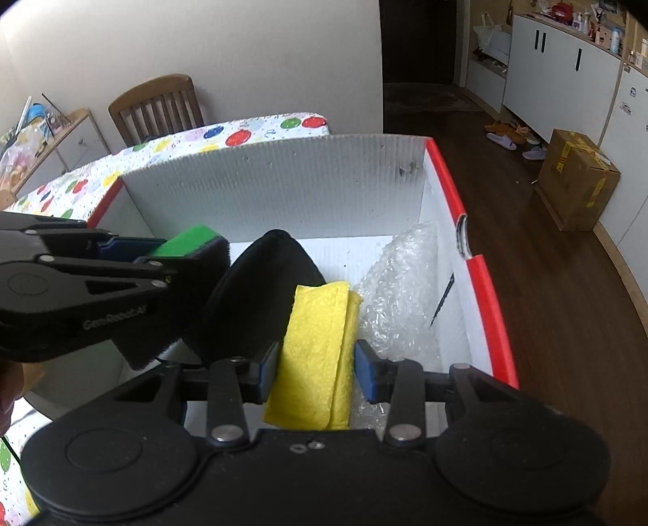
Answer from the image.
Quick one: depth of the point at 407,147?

20.6 centimeters

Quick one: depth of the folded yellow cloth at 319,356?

13.7 centimeters

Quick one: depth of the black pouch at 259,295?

18.9 centimeters

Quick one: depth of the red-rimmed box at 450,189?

16.3 centimeters

